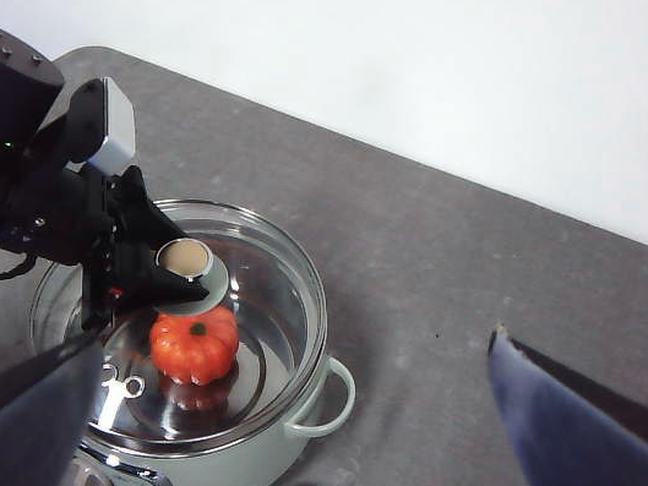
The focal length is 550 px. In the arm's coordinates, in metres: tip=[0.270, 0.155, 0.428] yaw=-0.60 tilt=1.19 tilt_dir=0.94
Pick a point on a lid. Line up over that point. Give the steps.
Lid: at (277, 301)
Where the gripper would land: below the picture
Gap right in the picture ≈ 0.010 m
Gap up in the picture ≈ 0.274 m
Picture right, in the arm's axes = (cos(yaw), sin(yaw)) = (cos(-0.60), sin(-0.60)) = (0.825, -0.565)
Picture up, in the arm's axes = (-sin(yaw), cos(yaw)) = (0.565, 0.825)
Move = gap right · picture right + gap up · picture up = 0.010 · (0.825, -0.565) + 0.274 · (0.565, 0.825) = (0.163, 0.220) m
Goal = tip + move = (0.270, 0.155) + (0.163, 0.220) = (0.433, 0.375) m
Distance to move = √(0.163² + 0.220²) = 0.274 m
Lined up to begin with (within 0.02 m)? 0.274 ≥ 0.02, so no
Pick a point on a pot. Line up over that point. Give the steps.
Pot: at (228, 467)
Where the gripper would land: below the picture
Gap right in the picture ≈ -0.021 m
Gap up in the picture ≈ 0.103 m
Picture right, in the arm's axes = (cos(yaw), sin(yaw)) = (cos(-0.60), sin(-0.60)) = (0.825, -0.565)
Picture up, in the arm's axes = (-sin(yaw), cos(yaw)) = (0.565, 0.825)
Move = gap right · picture right + gap up · picture up = -0.021 · (0.825, -0.565) + 0.103 · (0.565, 0.825) = (0.041, 0.097) m
Goal = tip + move = (0.270, 0.155) + (0.041, 0.097) = (0.311, 0.252) m
Distance to move = √(0.041² + 0.097²) = 0.105 m
Lined up to begin with (within 0.02 m)? 0.105 ≥ 0.02, so no
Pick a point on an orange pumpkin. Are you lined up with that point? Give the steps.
Orange pumpkin: at (192, 345)
Where the gripper would land: below the picture
Gap right in the picture ≈ -0.063 m
Gap up in the picture ≈ 0.207 m
Picture right, in the arm's axes = (cos(yaw), sin(yaw)) = (cos(-0.60), sin(-0.60)) = (0.825, -0.565)
Picture up, in the arm's axes = (-sin(yaw), cos(yaw)) = (0.565, 0.825)
Move = gap right · picture right + gap up · picture up = -0.063 · (0.825, -0.565) + 0.207 · (0.565, 0.825) = (0.065, 0.206) m
Goal = tip + move = (0.270, 0.155) + (0.065, 0.206) = (0.335, 0.361) m
Distance to move = √(0.065² + 0.206²) = 0.216 m
Lined up (within 0.02 m)? 0.216 ≥ 0.02, so no
